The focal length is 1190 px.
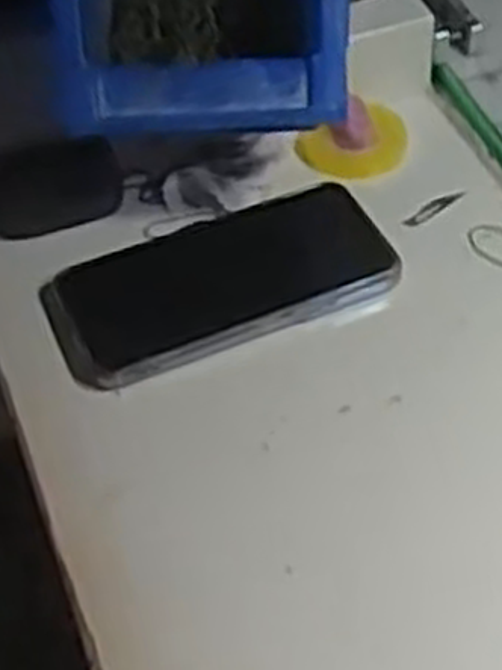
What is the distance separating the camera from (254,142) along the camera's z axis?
0.603 m

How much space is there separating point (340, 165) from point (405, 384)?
0.484 feet

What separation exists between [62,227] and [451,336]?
0.640ft

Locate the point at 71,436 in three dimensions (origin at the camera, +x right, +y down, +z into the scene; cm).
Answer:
(-7.3, 4.2, 49.1)

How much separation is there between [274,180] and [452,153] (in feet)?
0.304

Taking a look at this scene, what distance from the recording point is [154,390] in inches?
19.97

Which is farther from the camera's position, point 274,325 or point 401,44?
point 401,44

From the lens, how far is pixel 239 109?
1.688ft

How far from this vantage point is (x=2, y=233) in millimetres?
587

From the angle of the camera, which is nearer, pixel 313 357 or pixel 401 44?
pixel 313 357

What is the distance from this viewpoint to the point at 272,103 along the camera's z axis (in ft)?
1.675

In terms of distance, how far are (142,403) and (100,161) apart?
0.144 meters

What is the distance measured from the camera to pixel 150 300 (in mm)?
527

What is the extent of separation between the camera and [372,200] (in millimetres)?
584

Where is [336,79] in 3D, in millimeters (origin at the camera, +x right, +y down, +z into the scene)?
(37, -109, 510)

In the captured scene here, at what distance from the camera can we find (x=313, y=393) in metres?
0.500

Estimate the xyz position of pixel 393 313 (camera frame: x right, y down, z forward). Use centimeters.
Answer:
(6.4, -0.9, 53.3)

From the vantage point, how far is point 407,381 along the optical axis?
49.9 centimetres

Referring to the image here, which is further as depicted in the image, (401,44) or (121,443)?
(401,44)

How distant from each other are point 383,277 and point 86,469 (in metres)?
0.156

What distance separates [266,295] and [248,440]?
7.0 centimetres
